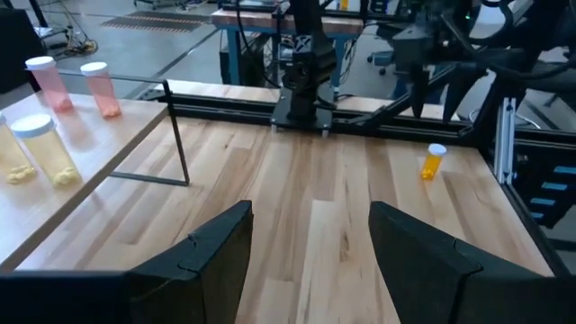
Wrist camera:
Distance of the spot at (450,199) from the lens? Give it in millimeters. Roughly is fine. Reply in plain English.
It's roughly 467 mm from the lens.
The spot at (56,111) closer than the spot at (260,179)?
yes
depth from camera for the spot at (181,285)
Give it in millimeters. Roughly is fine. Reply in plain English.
48 mm from the camera.
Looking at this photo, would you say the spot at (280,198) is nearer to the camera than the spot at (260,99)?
yes
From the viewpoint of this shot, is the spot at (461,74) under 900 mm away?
yes
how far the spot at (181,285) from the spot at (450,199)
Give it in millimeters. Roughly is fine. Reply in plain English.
Roughly 503 mm.
